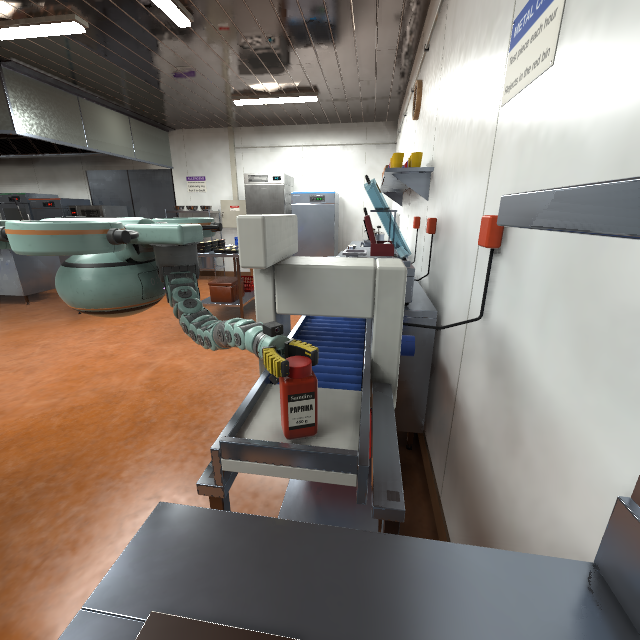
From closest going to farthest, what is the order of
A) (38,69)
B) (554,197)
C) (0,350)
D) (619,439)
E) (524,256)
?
(554,197), (619,439), (524,256), (0,350), (38,69)

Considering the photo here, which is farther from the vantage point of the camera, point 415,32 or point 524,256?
point 415,32

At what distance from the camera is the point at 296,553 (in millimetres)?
468

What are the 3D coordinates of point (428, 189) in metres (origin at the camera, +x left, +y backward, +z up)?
(-0.722, -2.164, 0.868)

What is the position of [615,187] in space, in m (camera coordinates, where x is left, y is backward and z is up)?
(-0.131, -0.144, 0.059)

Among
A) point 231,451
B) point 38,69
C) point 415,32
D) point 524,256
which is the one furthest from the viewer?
point 38,69

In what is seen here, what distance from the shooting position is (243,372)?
113.60 inches

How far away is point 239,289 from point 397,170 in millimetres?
2507

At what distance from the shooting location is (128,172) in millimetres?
6835

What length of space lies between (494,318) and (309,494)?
101.4cm

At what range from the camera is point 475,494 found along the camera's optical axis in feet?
3.384

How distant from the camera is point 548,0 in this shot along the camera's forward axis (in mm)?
722

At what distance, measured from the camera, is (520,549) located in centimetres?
73.2

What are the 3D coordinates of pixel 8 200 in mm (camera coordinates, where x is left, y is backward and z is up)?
(6347, -6628, 2435)

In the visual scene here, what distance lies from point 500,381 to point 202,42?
3986 mm

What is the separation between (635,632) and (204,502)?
161.6 centimetres

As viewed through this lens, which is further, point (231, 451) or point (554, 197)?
point (231, 451)

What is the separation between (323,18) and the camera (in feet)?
9.023

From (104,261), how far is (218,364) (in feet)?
6.975

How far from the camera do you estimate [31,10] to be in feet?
8.693

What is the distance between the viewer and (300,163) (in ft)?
20.578

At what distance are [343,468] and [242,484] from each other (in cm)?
133.5

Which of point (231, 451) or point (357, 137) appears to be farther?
point (357, 137)
